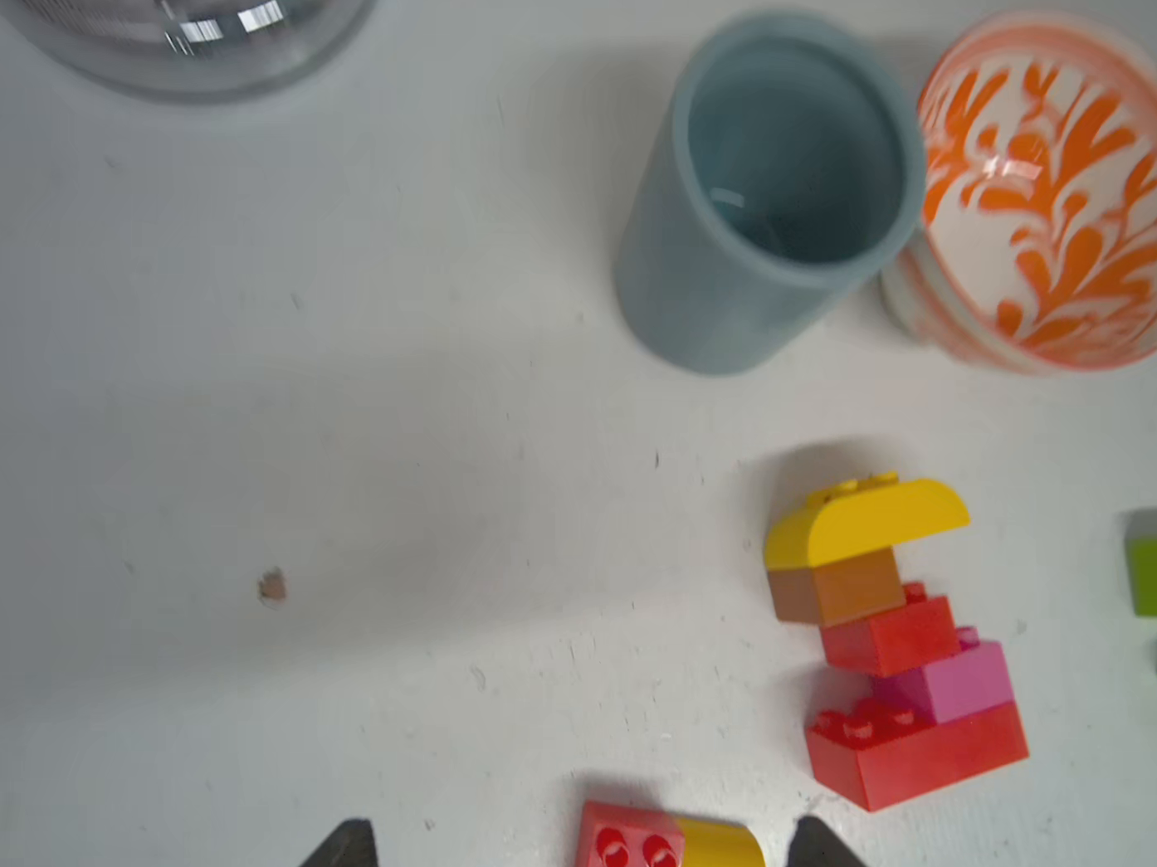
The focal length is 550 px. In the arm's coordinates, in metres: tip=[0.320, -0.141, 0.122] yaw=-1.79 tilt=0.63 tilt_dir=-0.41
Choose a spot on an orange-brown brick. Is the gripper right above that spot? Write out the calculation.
Orange-brown brick: pixel (843, 591)
Going straight down, the gripper lands at: (512, 712)
Error right in the picture: about 0.111 m
Error up in the picture: about 0.040 m
Picture right, in the arm's axes = (cos(yaw), sin(yaw)) = (cos(-1.79), sin(-1.79)) = (-0.217, -0.976)
Picture up, in the arm's axes = (-sin(yaw), cos(yaw)) = (0.976, -0.217)
Move = error right * picture right + error up * picture up = 0.111 * (-0.217, -0.976) + 0.040 * (0.976, -0.217) = (0.015, -0.117) m
Goal = tip + move = (0.320, -0.141) + (0.015, -0.117) = (0.335, -0.258) m
Length of the move = sqrt(0.015^2 + (-0.117)^2) = 0.118 m
Lined up (within 0.02 m)? 0.118 >= 0.02, so no
